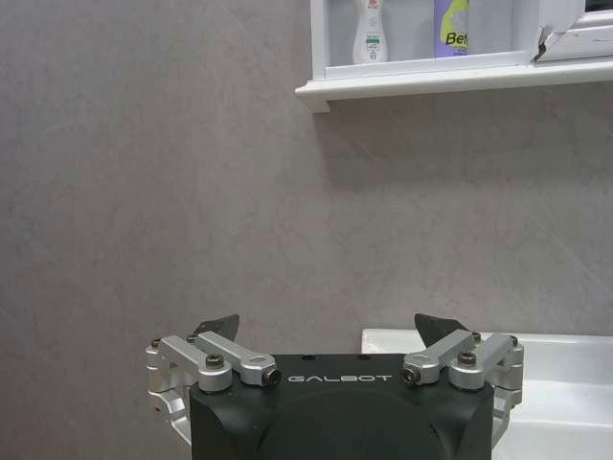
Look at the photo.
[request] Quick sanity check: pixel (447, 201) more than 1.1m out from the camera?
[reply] No.
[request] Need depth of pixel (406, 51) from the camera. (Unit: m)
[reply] Around 0.574m.
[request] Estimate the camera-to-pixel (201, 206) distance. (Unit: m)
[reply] Around 0.672m.
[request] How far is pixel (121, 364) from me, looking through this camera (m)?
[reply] Around 0.750m.
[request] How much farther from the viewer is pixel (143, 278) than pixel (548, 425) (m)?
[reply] Around 0.222m.
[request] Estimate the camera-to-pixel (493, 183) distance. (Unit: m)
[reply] Around 0.576m.
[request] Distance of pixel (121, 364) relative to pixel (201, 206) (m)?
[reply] Around 0.371m.
